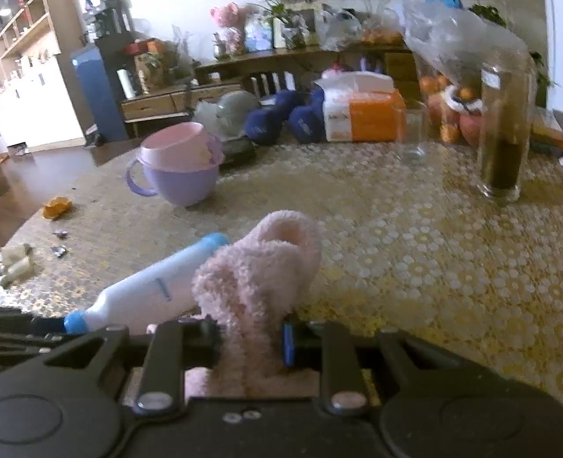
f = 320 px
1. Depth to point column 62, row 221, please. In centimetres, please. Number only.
48.5
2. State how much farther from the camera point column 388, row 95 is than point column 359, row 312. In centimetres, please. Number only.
21.7
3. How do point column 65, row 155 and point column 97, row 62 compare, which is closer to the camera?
point column 97, row 62
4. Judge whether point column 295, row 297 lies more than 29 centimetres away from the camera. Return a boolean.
false
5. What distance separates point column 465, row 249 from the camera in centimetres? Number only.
29.1
